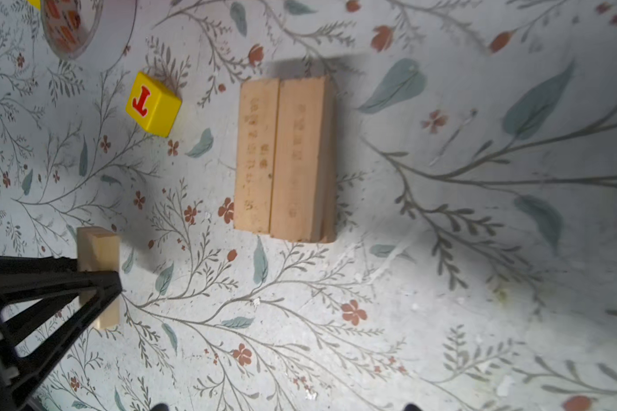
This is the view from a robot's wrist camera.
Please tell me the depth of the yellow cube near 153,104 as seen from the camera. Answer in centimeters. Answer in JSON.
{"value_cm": 21}
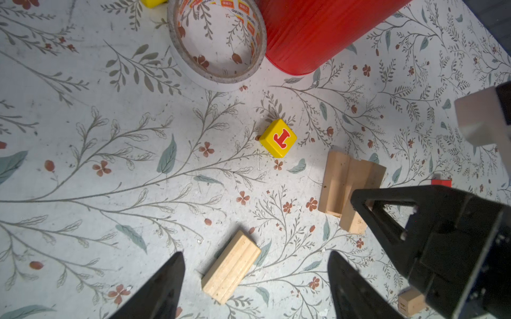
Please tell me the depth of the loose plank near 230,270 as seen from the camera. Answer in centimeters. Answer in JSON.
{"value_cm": 18}
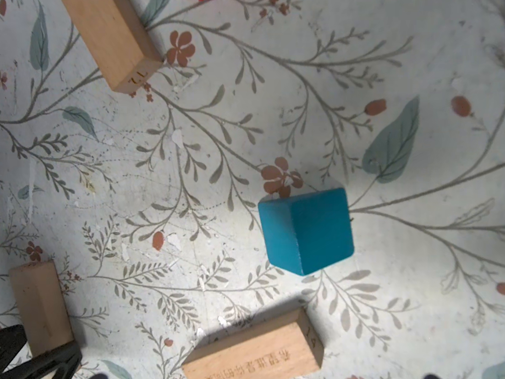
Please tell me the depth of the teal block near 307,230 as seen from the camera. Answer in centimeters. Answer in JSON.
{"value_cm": 13}
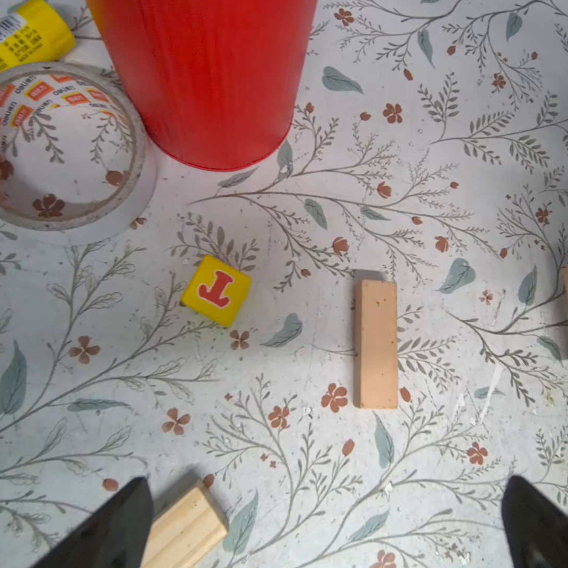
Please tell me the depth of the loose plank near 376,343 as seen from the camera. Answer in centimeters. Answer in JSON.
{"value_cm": 22}
